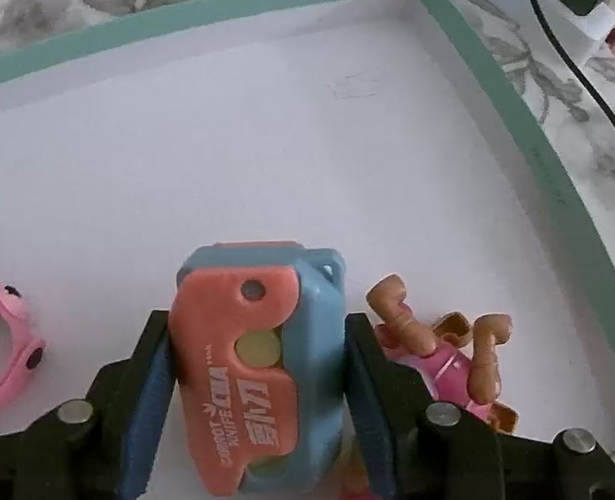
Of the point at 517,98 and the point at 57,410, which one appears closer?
the point at 57,410

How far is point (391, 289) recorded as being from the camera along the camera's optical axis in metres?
0.141

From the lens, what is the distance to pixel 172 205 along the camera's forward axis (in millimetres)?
168

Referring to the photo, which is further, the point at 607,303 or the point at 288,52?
the point at 288,52

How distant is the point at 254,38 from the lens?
0.650ft

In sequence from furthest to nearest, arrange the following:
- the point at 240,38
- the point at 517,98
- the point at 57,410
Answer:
the point at 240,38 → the point at 517,98 → the point at 57,410

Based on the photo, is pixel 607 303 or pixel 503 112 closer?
pixel 607 303

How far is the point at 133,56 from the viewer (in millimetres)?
183

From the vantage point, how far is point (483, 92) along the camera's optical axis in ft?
0.616

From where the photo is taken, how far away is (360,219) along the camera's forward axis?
17.3 cm

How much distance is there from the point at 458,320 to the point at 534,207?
0.065 meters

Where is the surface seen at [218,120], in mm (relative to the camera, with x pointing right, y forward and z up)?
(-36, 183, 52)

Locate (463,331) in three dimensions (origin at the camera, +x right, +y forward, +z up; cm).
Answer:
(5.1, 14.8, -2.7)

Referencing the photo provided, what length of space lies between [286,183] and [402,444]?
11.8cm

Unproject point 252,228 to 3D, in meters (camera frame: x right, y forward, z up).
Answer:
(-0.020, 0.168, 0.008)

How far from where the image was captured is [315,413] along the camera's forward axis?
108 millimetres

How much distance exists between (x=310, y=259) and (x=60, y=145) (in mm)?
131

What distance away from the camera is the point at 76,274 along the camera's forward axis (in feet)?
0.509

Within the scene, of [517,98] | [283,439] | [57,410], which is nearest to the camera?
[57,410]

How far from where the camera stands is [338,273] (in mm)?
108

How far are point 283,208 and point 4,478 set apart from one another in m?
0.131

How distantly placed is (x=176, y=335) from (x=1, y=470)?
0.051 metres

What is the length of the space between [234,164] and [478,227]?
9.8 centimetres
